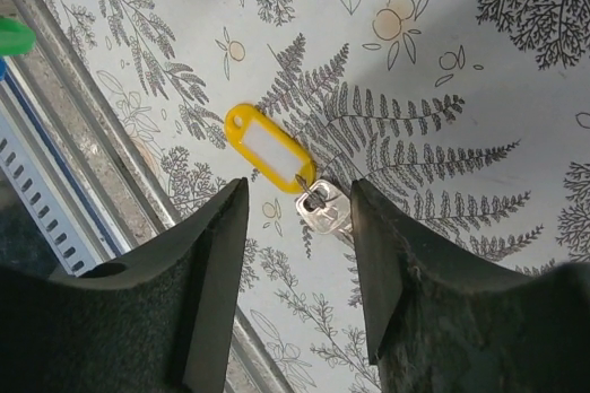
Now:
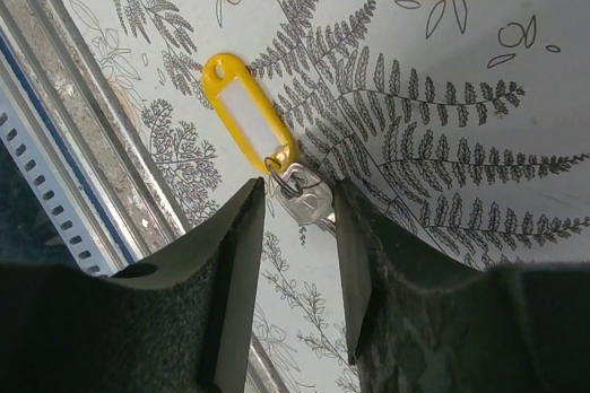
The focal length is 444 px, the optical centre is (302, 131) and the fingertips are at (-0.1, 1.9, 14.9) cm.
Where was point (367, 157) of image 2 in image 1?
[355, 170]
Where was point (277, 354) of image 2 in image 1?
[293, 372]
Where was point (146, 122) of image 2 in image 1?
[165, 168]
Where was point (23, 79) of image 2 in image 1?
[50, 146]
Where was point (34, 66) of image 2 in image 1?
[61, 132]
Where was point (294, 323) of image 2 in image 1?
[307, 337]
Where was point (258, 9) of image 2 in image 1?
[258, 62]
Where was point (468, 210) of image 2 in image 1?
[439, 202]
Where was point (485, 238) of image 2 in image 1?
[455, 224]
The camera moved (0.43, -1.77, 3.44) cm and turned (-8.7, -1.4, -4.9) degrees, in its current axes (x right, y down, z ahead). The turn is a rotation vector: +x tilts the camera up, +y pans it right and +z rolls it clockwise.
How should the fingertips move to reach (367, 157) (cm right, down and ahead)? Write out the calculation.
Same point in image 1: (355, 170)
Lens distortion: small
Without the rotation = (355, 170) rotated by (8.7, 1.4, 4.9) degrees = (365, 107)
Parallax in y = 107 - 157 = -50 px
Pixels from centre = 107 - 131 = -24 px
Depth = (focal length × move down - pixels from centre × move ahead) / parallax = (444 × (-1.77) - (-24) × 3.44) / (-50) = (-785.88 - (-82.56)) / (-50) = -703.32 / (-50) = 14.1 cm
Right of the camera = (x - centre x) × depth / focal length = (367 - 302) × 14.1 / 444 = 2.1 cm
Down from the camera = (y - centre y) × depth / focal length = (157 - 131) × 14.1 / 444 = 0.8 cm
Offset = (right, down, depth) - fingertips = (2.1, 0.8, 14.1) - (-0.1, 1.9, 14.9) = (2.2, -1.1, -0.8) cm
Would the fingertips close on that exact spot? maybe
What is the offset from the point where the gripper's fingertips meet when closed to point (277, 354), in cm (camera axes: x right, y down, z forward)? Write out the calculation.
Same point in image 1: (293, 372)
Lens distortion: small
Without the rotation = (293, 372) rotated by (8.7, 1.4, 4.9) degrees = (288, 290)
Parallax in y = 290 - 354 = -64 px
Pixels from centre = 290 - 131 = 159 px
Depth = (focal length × move down - pixels from centre × move ahead) / parallax = (444 × (-1.77) - 159 × 3.44) / (-64) = (-785.88 - 546.96) / (-64) = -1332.84 / (-64) = 20.8 cm
Right of the camera = (x - centre x) × depth / focal length = (277 - 302) × 20.8 / 444 = -1.2 cm
Down from the camera = (y - centre y) × depth / focal length = (354 - 131) × 20.8 / 444 = 10.4 cm
Offset = (right, down, depth) - fingertips = (-1.2, 10.4, 20.8) - (-0.1, 1.9, 14.9) = (-1.1, 8.5, 5.9) cm
Would the fingertips close on that exact spot? no
